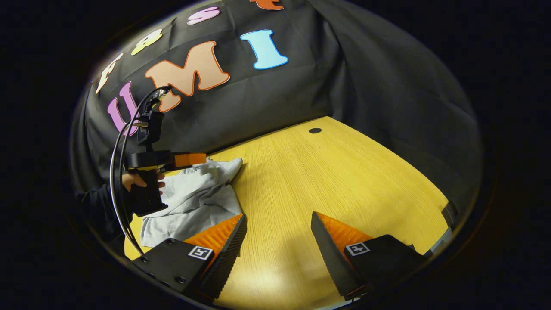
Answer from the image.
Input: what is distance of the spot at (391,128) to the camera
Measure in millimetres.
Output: About 507 mm
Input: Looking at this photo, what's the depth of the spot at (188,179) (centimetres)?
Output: About 42.6 cm
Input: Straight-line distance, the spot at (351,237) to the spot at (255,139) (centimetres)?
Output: About 62.6 cm
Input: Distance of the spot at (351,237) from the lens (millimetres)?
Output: About 83 mm
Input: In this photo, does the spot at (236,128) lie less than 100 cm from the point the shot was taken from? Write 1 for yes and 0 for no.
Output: 1
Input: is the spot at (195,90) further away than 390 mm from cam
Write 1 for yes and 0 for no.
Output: 1
